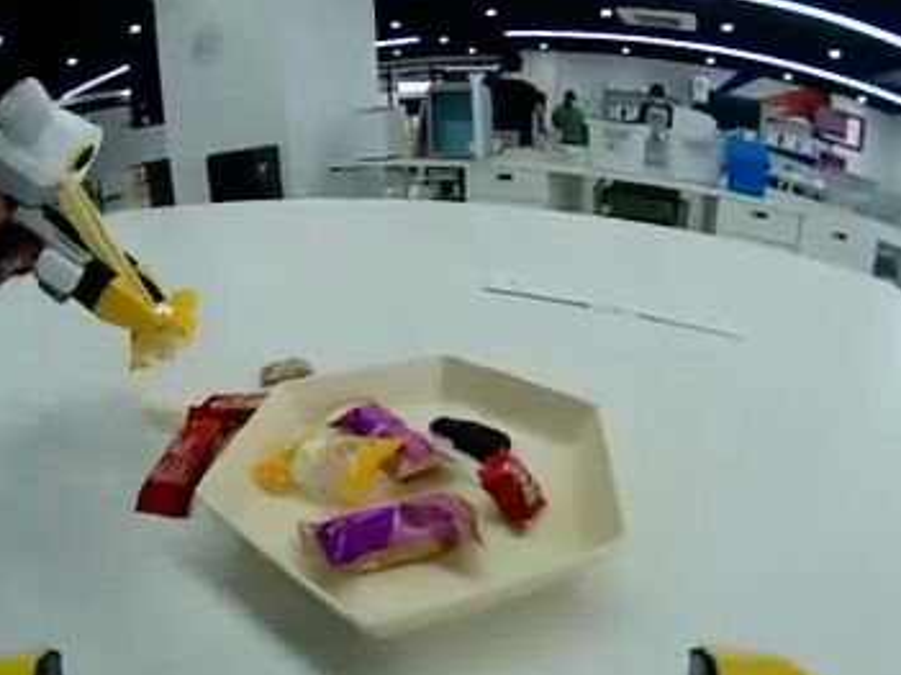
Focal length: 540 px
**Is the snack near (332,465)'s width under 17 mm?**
No.

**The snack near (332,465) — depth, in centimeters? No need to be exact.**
Around 28 cm.

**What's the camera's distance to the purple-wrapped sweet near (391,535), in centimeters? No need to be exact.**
Around 23 cm.

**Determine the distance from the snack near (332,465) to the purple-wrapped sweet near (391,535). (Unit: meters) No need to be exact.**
Around 0.06 m.

